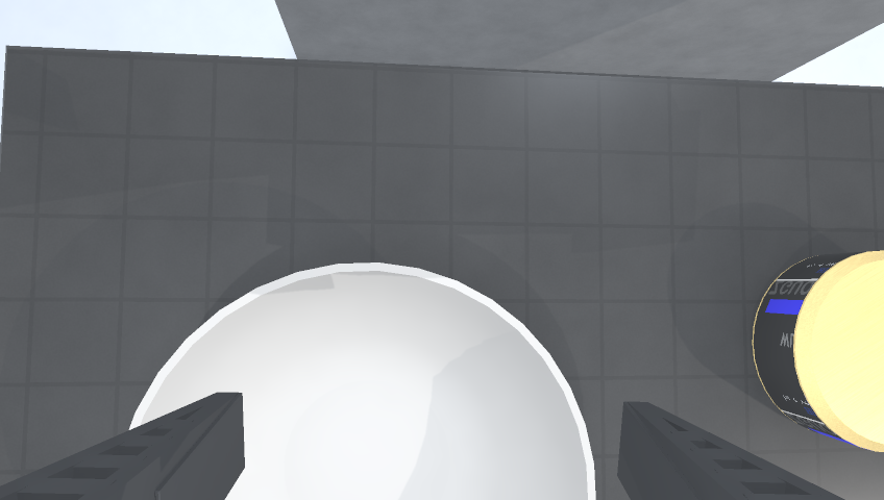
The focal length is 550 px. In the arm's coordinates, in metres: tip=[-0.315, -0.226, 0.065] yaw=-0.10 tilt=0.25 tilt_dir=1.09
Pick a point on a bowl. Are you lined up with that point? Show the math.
Bowl: pixel (384, 392)
Where the gripper would land: (408, 358)
Error right in the picture ≈ -0.010 m
Error up in the picture ≈ -0.015 m
Picture right, in the arm's axes = (cos(yaw), sin(yaw)) = (cos(-0.10), sin(-0.10)) = (0.995, -0.100)
Picture up, in the arm's axes = (-sin(yaw), cos(yaw)) = (0.100, 0.995)
Move = error right × picture right + error up × picture up = -0.010 × (0.995, -0.100) + (-0.015) × (0.100, 0.995) = (-0.011, -0.014) m
Goal = tip + move = (-0.315, -0.226) + (-0.011, -0.014) = (-0.326, -0.240) m
Distance to move = √((-0.011)² + (-0.014)²) = 0.018 m
Lined up (within 0.02 m)? 0.018 < 0.02, so yes
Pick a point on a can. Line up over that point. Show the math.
Can: pixel (827, 346)
Where the gripper would land: (408, 358)
Error right in the picture ≈ 0.171 m
Error up in the picture ≈ 0.011 m
Picture right, in the arm's axes = (cos(yaw), sin(yaw)) = (cos(-0.10), sin(-0.10)) = (0.995, -0.100)
Picture up, in the arm's axes = (-sin(yaw), cos(yaw)) = (0.100, 0.995)
Move = error right × picture right + error up × picture up = 0.171 × (0.995, -0.100) + 0.011 × (0.100, 0.995) = (0.171, -0.006) m
Goal = tip + move = (-0.315, -0.226) + (0.171, -0.006) = (-0.144, -0.232) m
Distance to move = √(0.171² + (-0.006)²) = 0.171 m
Lined up to begin with (within 0.02 m)? 0.171 ≥ 0.02, so no
